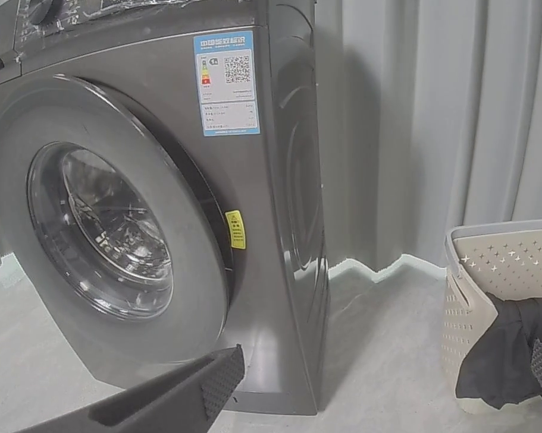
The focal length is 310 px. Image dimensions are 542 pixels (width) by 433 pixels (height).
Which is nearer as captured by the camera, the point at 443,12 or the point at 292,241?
the point at 292,241

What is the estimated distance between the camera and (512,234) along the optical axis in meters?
0.537

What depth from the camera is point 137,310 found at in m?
0.558

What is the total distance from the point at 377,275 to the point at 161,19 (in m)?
0.948

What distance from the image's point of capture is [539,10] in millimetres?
519

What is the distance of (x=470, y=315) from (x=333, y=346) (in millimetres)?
432

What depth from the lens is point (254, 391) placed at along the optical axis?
1.955 feet

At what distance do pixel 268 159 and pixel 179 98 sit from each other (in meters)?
0.125

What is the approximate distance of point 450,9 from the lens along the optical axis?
61.7 centimetres

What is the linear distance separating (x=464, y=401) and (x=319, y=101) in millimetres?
821

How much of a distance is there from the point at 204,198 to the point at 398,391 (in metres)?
0.604

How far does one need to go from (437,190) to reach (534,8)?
0.623 m

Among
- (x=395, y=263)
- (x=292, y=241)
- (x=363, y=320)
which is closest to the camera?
(x=292, y=241)

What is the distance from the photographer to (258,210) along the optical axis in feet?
1.293

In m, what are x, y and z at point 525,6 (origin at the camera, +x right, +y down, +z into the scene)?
(0.629, -0.576, 0.517)

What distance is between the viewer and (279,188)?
392 mm

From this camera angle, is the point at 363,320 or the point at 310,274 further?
the point at 363,320

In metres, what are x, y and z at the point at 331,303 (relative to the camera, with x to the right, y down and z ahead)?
(0.176, 0.273, 0.940)

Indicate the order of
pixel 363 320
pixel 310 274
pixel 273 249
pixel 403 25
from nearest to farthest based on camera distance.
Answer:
pixel 273 249 < pixel 310 274 < pixel 403 25 < pixel 363 320

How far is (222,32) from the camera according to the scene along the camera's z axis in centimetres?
30.6

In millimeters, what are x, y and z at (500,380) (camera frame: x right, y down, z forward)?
(323, 263, 349)

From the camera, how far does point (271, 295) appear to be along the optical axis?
456 millimetres

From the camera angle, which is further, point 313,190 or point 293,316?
point 313,190
